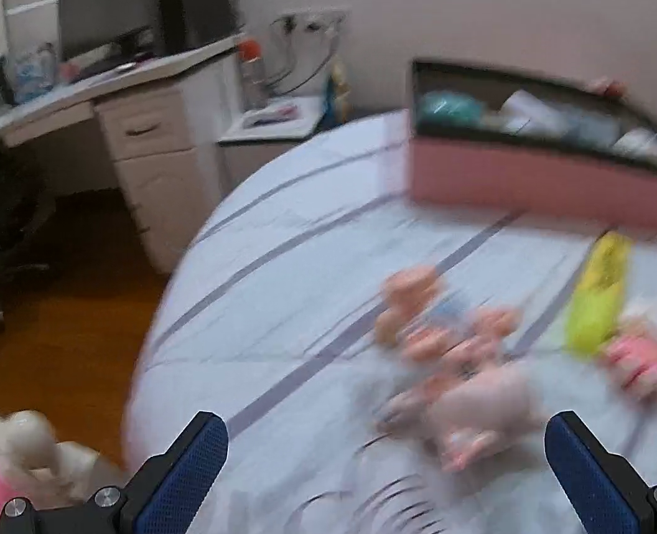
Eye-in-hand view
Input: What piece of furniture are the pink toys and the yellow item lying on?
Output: Table
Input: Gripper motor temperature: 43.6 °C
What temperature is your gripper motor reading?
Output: My gripper motor is reading 43.6 °C.
Input: Give me the depth of the pink box located at 548,181. Roughly is fine. Write numbers in words.
Output: Nine inches
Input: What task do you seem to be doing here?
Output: Picking up items from a table
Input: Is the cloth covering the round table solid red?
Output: No, the table covering is white with grey streaks and stripes.
